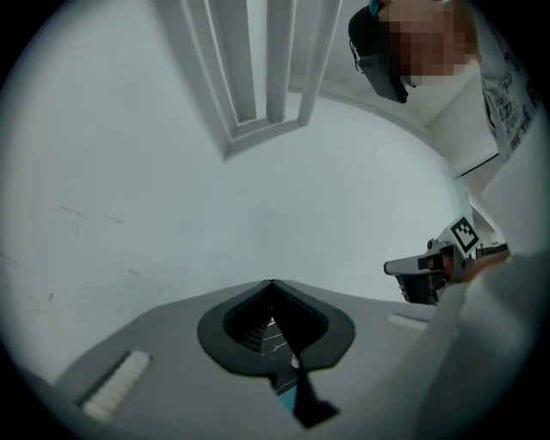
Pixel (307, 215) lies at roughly 69.2 centimetres from the camera.
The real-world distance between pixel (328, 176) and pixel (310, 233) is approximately 37.7 centimetres.
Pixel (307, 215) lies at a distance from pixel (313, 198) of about 11.0 centimetres.
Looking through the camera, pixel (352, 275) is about 60.8 centimetres away.
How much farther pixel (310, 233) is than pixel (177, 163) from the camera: 27.8 centimetres.
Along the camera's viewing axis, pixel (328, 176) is 75.1 centimetres out.
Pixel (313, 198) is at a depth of 71.6 centimetres.
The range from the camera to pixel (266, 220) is 67.6 centimetres.
